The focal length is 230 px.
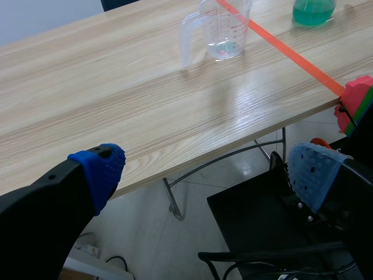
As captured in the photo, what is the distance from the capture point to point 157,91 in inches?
16.14

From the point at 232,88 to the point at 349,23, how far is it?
0.951 feet

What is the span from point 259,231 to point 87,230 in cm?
88.6

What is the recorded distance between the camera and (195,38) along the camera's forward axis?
19.69 inches

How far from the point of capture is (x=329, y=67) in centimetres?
38.2

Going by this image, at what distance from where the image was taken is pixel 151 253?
95.5 centimetres

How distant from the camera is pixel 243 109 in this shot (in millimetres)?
354

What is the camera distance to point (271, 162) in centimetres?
55.7

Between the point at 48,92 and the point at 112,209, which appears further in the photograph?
the point at 112,209

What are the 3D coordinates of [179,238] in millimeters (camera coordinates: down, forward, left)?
(398, 971, 38)

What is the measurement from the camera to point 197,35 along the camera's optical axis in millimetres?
504

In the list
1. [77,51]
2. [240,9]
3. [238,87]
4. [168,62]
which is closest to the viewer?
[238,87]

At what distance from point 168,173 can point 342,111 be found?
267mm

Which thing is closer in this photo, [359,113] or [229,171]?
[359,113]

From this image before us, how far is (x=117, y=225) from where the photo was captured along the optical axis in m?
1.051

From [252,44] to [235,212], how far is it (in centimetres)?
34.8

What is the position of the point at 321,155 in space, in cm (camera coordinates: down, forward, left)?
(0.4, 9.3, -5.5)
